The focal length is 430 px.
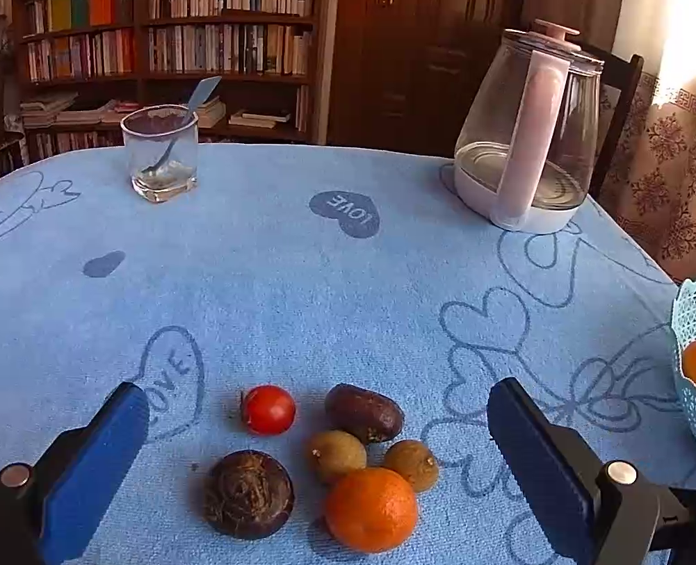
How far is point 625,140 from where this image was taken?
3.213 ft

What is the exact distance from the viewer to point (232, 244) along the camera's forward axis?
32.7 centimetres

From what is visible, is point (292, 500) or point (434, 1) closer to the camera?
point (292, 500)

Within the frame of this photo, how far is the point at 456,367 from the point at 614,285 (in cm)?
20.4

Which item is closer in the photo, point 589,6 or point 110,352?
point 110,352

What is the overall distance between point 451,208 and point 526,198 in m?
0.10

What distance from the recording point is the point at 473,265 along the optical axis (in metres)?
0.34

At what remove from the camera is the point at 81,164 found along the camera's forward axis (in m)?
0.40

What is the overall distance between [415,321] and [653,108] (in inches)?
41.11

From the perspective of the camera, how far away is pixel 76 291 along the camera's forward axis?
258 millimetres

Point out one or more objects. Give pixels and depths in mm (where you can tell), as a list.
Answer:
- dark oval fruit (364, 413): 195 mm
- dark round fruit (249, 495): 161 mm
- glass kettle (531, 144)
- tomato (268, 409): 199 mm

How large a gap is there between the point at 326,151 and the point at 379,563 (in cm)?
42.6

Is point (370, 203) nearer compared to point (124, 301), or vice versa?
point (124, 301)

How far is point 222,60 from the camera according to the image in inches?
64.12

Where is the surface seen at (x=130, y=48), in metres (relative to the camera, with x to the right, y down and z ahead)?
(-0.998, -1.085, 1.579)

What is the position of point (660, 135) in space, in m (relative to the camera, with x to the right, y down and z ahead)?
(0.821, -0.363, 0.844)

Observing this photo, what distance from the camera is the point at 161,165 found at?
0.36 metres

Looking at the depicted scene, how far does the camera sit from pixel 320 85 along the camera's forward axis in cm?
177.2
